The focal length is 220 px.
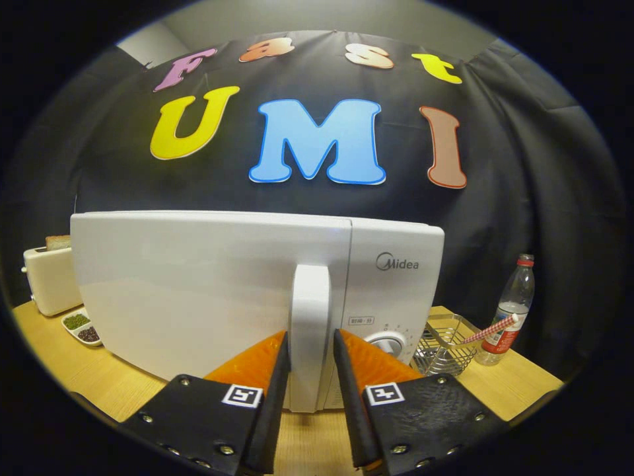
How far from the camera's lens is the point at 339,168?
0.486 metres

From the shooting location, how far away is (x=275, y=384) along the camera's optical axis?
0.073m

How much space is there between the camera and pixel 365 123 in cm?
48.0

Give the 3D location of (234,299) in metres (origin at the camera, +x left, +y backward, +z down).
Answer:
(0.057, -0.136, 0.048)

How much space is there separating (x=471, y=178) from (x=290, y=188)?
0.513 meters

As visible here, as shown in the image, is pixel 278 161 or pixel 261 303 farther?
pixel 278 161

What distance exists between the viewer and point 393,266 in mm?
132

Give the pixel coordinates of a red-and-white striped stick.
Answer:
(490,330)

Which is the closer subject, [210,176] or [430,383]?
[430,383]

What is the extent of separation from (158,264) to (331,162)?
1.469ft

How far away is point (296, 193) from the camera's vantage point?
0.494m

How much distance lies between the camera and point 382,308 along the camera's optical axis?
0.136 meters

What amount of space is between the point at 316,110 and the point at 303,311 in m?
0.574

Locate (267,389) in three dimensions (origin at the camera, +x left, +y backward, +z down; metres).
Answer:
(0.021, -0.068, 0.073)

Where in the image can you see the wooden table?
(84,377)

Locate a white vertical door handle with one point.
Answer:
(309, 298)

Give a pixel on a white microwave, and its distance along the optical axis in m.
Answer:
[401, 291], 0.134 m

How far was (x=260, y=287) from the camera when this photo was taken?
0.444 feet

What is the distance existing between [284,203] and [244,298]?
0.387 meters

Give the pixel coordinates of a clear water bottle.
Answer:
(514, 306)

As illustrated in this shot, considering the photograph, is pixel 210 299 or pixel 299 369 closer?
pixel 299 369

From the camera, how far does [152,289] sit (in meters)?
0.137

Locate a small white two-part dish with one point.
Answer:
(82, 326)
